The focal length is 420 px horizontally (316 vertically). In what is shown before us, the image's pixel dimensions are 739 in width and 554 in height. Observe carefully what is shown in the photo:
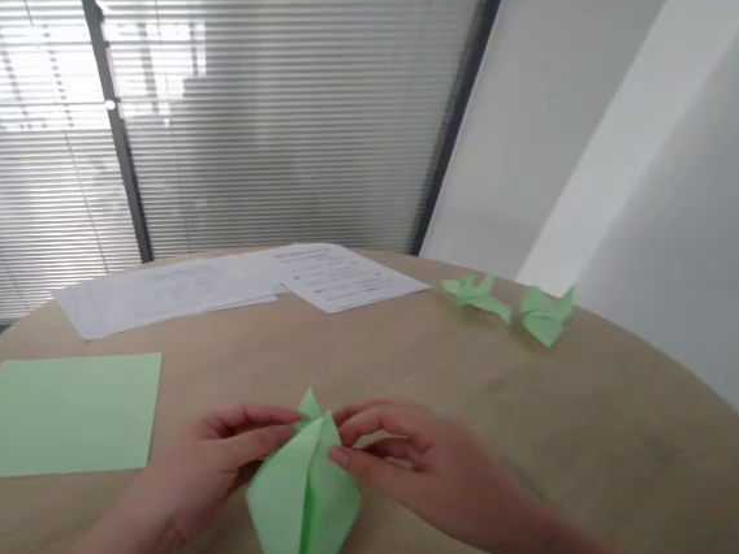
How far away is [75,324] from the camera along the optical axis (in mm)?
497

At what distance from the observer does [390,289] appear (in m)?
0.738

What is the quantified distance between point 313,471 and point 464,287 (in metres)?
0.469

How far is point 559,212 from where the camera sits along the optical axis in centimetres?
127.8

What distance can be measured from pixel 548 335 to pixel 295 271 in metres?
0.391

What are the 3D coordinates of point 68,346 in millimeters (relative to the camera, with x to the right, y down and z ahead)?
(-380, 116, 447)

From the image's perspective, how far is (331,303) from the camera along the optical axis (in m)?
0.655

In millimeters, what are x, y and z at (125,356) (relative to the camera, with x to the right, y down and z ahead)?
(-296, 128, 448)

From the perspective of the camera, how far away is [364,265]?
825mm

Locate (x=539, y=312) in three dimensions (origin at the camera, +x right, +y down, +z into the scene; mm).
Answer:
(219, 68, 661)

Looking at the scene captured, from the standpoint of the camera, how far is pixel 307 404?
304 mm

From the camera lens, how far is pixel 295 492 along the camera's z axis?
251 millimetres

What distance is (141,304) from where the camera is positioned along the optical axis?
571 mm

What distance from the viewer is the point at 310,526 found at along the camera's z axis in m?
0.251

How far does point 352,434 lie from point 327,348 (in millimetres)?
261
